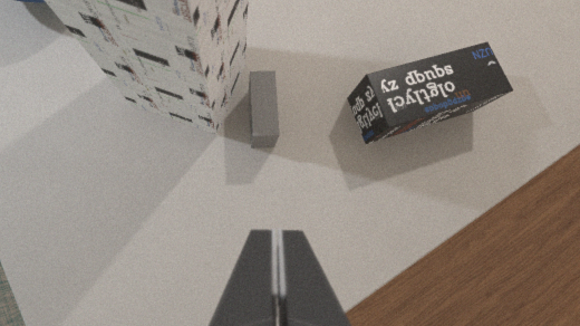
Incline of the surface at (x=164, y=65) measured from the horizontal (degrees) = 90°
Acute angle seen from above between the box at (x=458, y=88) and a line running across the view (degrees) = 19°
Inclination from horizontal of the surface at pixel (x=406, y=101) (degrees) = 0°
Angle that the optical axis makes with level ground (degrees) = 76°
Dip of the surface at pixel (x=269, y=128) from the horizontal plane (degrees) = 1°
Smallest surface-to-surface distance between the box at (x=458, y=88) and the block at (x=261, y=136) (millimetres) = 81 mm
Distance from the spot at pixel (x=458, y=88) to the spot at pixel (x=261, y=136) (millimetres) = 186 mm
